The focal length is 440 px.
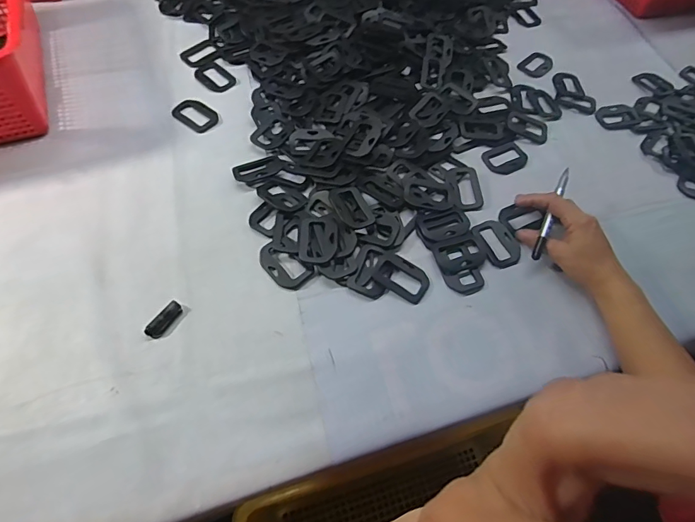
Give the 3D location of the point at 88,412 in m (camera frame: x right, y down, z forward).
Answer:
(-0.229, 0.134, 0.409)

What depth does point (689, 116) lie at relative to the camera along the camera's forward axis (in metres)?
0.630

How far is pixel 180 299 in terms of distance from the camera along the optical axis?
47.0 centimetres

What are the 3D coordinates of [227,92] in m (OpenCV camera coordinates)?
(-0.171, -0.241, 0.635)

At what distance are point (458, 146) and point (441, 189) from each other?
3.54 inches

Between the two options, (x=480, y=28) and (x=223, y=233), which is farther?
(x=480, y=28)

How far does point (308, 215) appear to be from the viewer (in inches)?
20.72

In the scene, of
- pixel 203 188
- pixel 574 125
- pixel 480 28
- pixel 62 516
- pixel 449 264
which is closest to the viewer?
pixel 62 516

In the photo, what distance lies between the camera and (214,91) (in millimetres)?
636

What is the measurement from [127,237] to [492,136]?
0.484 metres

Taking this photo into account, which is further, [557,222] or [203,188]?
[203,188]

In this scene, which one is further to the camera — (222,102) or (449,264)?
(222,102)

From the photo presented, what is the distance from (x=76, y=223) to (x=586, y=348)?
22.41 inches

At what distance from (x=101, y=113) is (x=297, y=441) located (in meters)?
0.500

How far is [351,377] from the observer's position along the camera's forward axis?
0.431 metres

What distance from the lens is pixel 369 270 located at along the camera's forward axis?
0.485 metres

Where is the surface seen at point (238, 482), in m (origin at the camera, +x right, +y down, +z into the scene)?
(-0.091, 0.186, 0.384)

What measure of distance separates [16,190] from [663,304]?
29.83 inches

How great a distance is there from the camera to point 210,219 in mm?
525

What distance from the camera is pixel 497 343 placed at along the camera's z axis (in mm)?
453

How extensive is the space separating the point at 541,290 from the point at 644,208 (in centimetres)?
20.9

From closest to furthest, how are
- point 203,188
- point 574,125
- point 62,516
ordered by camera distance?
point 62,516, point 203,188, point 574,125

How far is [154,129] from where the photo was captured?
59.7 cm
